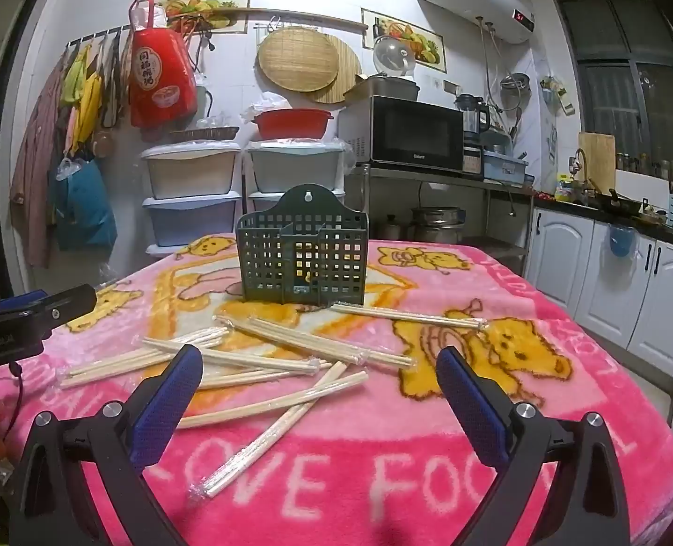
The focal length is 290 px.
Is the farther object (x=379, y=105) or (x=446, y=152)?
(x=446, y=152)

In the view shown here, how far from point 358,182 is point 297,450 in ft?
4.14

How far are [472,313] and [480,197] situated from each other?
1.64 metres

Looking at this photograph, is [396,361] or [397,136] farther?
[397,136]

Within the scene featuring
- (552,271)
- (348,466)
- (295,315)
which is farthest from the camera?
(552,271)

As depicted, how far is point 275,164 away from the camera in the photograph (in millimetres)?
875

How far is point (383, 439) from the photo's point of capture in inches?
6.95

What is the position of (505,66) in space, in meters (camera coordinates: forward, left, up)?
(1.454, -1.302, 1.532)

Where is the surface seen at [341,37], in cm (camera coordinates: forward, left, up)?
(109.6, -4.7, 119.2)

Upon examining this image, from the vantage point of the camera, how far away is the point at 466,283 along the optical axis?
48.0 centimetres

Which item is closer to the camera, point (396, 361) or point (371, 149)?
point (396, 361)

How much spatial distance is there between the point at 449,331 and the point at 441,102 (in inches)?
63.39

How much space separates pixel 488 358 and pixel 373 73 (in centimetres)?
147.6

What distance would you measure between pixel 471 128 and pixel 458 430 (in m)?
1.40

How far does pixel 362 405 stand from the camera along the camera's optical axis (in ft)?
0.69

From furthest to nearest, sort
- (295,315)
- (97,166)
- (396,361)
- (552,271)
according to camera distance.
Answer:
(552,271) → (97,166) → (295,315) → (396,361)

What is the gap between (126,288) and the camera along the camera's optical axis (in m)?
0.42

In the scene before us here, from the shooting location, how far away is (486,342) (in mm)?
294

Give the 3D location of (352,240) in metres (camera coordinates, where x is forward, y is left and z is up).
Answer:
(0.361, -0.020, 0.041)

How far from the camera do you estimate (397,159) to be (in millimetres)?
986

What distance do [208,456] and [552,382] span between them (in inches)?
12.12

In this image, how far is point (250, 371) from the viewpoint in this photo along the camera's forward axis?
243 millimetres

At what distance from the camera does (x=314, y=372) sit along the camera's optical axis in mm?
249
